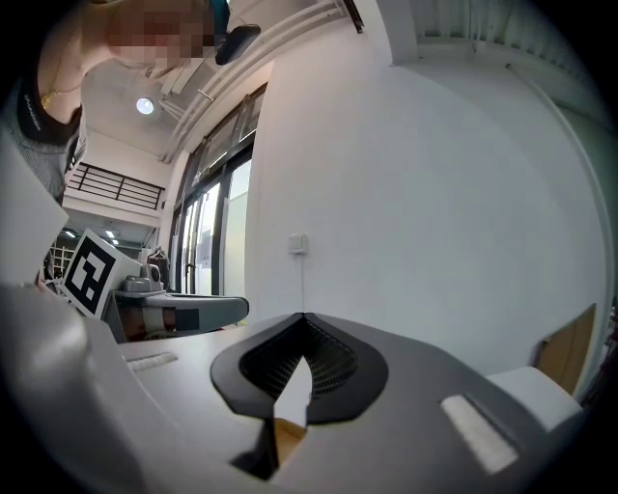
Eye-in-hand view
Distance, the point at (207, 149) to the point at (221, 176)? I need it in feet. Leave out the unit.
6.0

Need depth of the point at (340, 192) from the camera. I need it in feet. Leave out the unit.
1.9

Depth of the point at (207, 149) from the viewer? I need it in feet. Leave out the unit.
8.3

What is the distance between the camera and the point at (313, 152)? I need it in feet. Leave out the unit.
2.3

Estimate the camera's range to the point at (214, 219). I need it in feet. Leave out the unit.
5.3

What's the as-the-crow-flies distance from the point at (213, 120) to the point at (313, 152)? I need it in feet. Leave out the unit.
12.4

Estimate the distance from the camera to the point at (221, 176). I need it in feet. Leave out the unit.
5.5

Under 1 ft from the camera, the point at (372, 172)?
nope

